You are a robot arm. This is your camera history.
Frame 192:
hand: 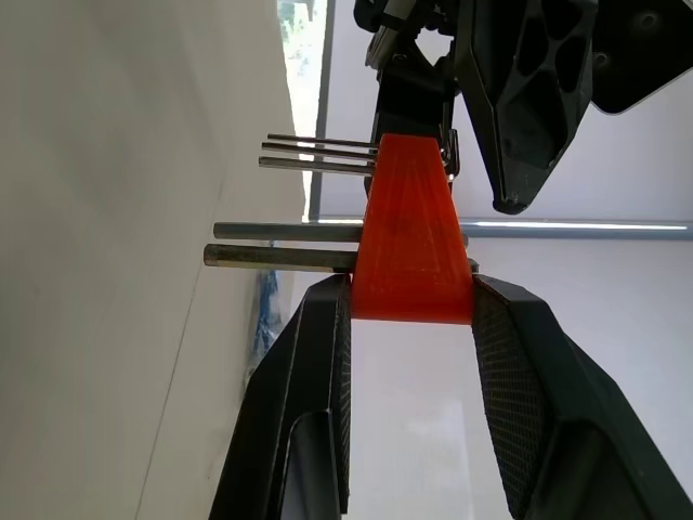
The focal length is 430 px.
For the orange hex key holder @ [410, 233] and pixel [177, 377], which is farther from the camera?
pixel [177, 377]
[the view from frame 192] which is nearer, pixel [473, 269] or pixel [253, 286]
pixel [473, 269]
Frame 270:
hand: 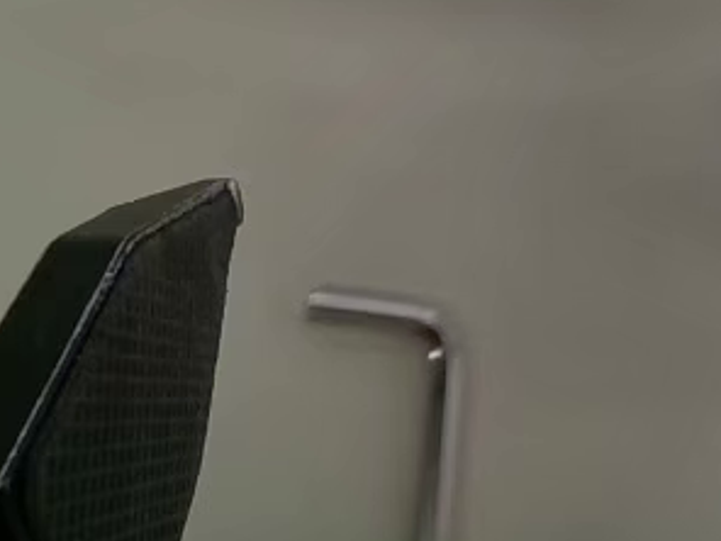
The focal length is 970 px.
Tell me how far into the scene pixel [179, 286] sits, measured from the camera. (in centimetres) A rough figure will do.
~9 centimetres
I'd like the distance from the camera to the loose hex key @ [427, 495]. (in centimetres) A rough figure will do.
~16 centimetres
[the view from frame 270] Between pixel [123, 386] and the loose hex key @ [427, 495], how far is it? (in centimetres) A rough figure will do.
~9 centimetres
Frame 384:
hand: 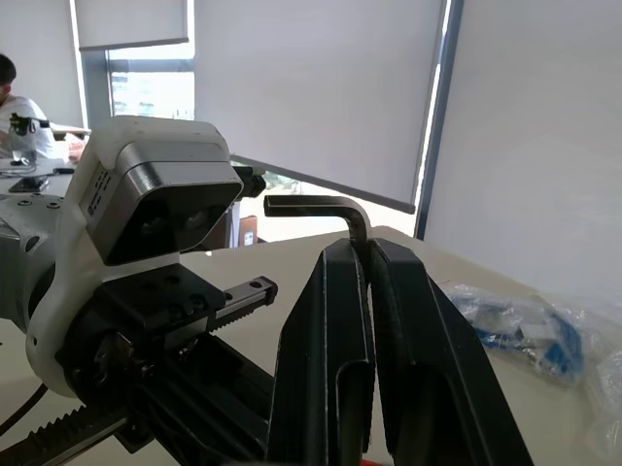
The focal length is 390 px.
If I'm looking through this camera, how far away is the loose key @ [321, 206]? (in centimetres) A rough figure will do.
~10 centimetres
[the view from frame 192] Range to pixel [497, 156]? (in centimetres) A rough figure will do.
~10 centimetres
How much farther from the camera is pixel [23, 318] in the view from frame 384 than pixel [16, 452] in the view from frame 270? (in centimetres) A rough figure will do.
10 centimetres
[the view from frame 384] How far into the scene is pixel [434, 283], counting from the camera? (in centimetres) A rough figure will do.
~7 centimetres
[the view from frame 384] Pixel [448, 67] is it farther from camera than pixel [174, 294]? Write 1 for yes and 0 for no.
1
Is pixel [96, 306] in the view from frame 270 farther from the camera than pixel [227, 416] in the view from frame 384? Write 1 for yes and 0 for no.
0
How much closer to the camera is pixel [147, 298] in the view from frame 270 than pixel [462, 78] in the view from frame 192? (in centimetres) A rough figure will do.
2 centimetres
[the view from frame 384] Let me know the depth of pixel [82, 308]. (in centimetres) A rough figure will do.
~13 centimetres
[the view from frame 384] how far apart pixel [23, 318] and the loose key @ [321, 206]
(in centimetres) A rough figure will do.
~14 centimetres
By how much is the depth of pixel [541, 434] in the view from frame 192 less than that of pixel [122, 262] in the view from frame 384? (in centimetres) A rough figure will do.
7 centimetres
